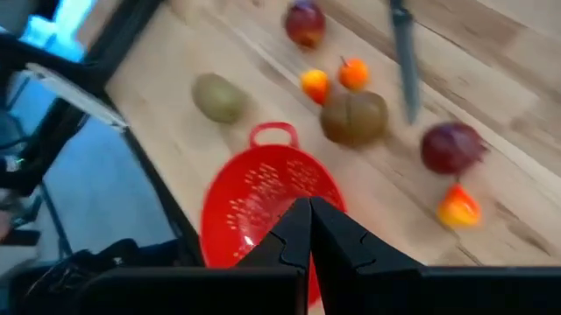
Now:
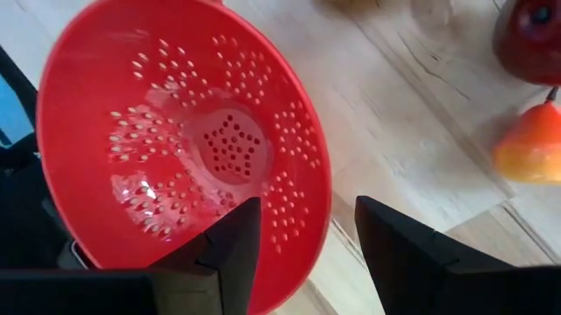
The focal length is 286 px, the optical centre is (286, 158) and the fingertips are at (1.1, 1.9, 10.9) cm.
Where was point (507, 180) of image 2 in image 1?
[455, 230]
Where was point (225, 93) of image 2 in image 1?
[292, 190]
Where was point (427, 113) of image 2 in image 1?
[403, 196]
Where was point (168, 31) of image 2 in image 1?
[267, 160]
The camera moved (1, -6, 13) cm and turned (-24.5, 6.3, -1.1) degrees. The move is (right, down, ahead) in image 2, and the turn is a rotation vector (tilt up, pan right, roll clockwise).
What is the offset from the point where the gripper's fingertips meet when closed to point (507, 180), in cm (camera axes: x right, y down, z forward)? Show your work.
Same point in image 1: (455, 230)
Lens distortion: small
With the camera's turn undone = (455, 230) rotated by (24.5, -6.3, 1.1) degrees = (412, 108)
Disparity in x = 412 - 507 = -95 px
Pixels from centre = 412 - 286 = 126 px
Depth = (focal length * move right - pixels from centre * move ahead) / disparity = (286 * 1 - 126 * 13) / (-95) = (286 - 1638) / (-95) = -1352 / (-95) = 14.2 cm
Right of the camera = (x - centre x) * depth / focal length = (507 - 286) * 14.2 / 286 = 11.0 cm
Down from the camera = (y - centre y) * depth / focal length = (180 - 158) * 14.2 / 286 = 1.1 cm
From the fingertips = (right, down, depth) - fingertips = (11.0, 1.1, 14.2) - (1.1, 1.9, 10.9) = (9.9, -0.8, 3.3) cm
Between the fingers? no
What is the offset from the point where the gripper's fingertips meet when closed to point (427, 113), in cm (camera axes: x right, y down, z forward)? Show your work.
Same point in image 1: (403, 196)
Lens distortion: small
With the camera's turn undone = (403, 196) rotated by (24.5, -6.3, 1.1) degrees = (371, 74)
Disparity in x = 371 - 427 = -56 px
Pixels from centre = 371 - 286 = 85 px
Depth = (focal length * move right - pixels from centre * move ahead) / disparity = (286 * 1 - 85 * 13) / (-56) = (286 - 1105) / (-56) = -819 / (-56) = 14.6 cm
Right of the camera = (x - centre x) * depth / focal length = (427 - 286) * 14.6 / 286 = 7.2 cm
Down from the camera = (y - centre y) * depth / focal length = (113 - 158) * 14.6 / 286 = -2.3 cm
From the fingertips = (right, down, depth) - fingertips = (7.2, -2.3, 14.6) - (1.1, 1.9, 10.9) = (6.1, -4.2, 3.7) cm
Between the fingers? no
